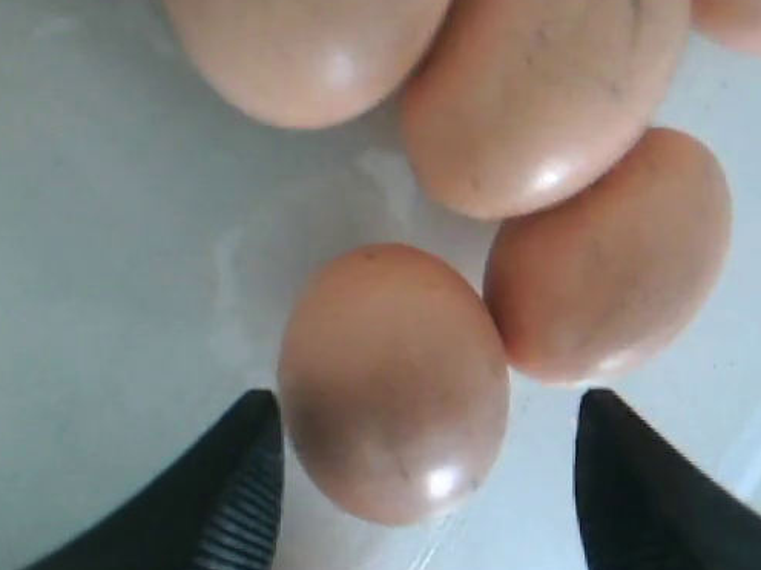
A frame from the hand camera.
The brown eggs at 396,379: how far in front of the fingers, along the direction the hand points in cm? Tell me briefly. About 0.6 cm.
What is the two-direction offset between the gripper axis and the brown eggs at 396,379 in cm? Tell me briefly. That's 0.7 cm left and 0.8 cm up.
